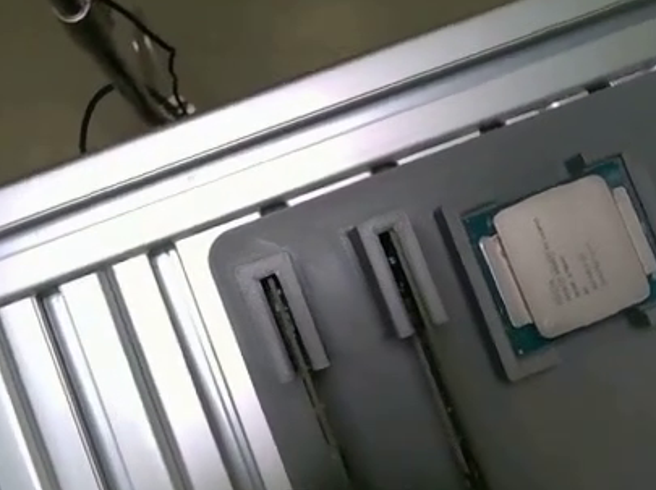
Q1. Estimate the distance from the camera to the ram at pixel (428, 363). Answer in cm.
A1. 20.0cm.

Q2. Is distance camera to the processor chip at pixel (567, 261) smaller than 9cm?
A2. Nope.

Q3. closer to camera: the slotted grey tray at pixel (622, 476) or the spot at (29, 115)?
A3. The slotted grey tray at pixel (622, 476).

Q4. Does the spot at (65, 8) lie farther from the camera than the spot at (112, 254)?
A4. Yep.

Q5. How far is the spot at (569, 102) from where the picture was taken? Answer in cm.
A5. 21.7cm.

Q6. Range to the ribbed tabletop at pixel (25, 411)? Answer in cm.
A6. 20.3cm.

